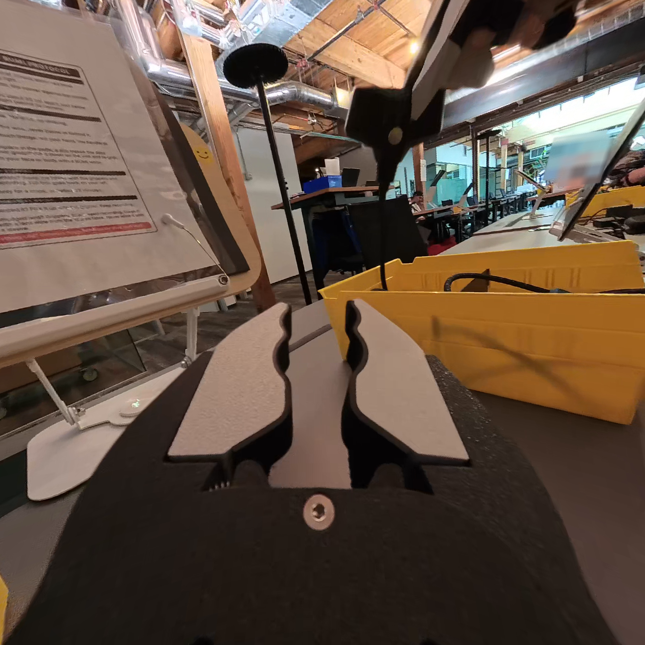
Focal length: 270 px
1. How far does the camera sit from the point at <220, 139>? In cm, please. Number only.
265.2
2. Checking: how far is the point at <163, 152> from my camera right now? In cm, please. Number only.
31.3
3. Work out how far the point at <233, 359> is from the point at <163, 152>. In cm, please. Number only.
34.4
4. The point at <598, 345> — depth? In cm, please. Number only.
18.4
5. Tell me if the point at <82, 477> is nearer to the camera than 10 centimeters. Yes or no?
No
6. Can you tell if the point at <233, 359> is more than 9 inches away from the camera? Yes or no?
No
